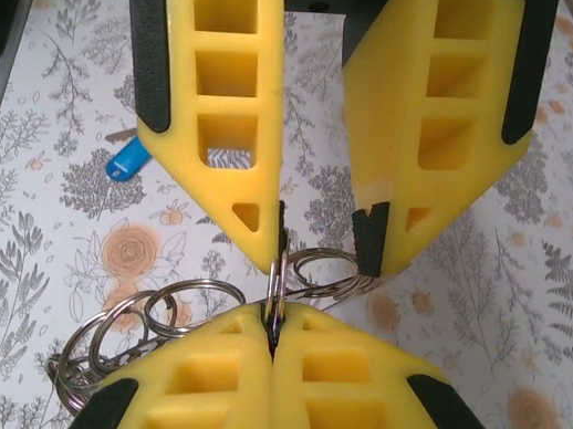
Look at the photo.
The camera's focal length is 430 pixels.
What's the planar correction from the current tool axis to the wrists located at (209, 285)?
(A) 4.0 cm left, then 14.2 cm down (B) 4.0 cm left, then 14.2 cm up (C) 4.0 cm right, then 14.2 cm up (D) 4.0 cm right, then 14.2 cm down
A
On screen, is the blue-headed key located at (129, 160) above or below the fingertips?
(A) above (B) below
A
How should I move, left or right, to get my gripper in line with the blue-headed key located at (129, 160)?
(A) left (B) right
A
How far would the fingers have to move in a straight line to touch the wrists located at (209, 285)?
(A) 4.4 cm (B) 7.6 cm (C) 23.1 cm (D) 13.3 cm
C
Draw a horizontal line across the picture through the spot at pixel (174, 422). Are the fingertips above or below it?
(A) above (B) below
A
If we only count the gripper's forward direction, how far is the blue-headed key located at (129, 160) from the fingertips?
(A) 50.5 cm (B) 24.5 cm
B
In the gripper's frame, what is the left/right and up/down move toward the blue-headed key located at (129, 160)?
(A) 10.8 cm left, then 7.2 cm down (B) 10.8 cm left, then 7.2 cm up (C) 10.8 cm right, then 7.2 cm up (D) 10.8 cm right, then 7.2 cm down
A
